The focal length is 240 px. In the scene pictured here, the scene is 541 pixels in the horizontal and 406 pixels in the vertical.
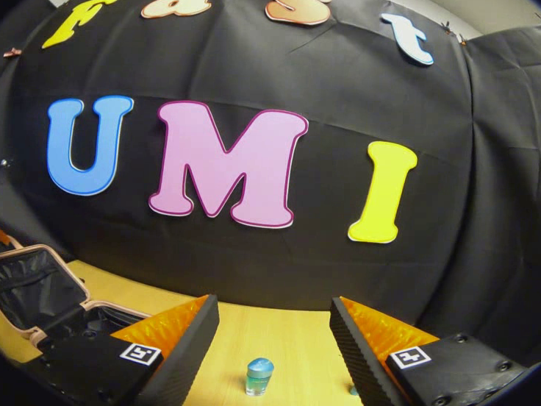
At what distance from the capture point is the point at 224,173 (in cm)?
53.6

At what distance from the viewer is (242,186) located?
546 millimetres

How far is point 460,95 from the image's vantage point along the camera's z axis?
550mm

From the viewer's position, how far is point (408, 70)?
1.717 ft

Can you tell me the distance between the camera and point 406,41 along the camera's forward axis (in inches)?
19.75

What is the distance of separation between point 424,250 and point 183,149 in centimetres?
78.0

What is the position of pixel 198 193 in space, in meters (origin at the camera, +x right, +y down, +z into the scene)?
(-0.173, -0.024, 0.544)

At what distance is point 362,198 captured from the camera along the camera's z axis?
57.4cm

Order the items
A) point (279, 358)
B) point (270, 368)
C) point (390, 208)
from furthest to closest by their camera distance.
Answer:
1. point (390, 208)
2. point (279, 358)
3. point (270, 368)

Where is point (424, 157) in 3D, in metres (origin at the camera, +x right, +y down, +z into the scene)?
(0.455, -0.151, 0.570)

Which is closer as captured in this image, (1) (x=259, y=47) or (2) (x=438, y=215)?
(1) (x=259, y=47)

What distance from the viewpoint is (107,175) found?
52.1 centimetres

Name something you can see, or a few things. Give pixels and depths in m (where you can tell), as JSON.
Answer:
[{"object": "raised lid", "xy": [27, 285]}, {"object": "blue cap", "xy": [259, 371], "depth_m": 0.268}]

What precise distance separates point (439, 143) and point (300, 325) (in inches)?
30.13

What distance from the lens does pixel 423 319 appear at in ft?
2.142

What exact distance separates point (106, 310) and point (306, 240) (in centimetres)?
56.7

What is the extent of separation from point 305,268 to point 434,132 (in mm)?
609

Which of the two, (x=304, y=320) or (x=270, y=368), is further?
(x=304, y=320)
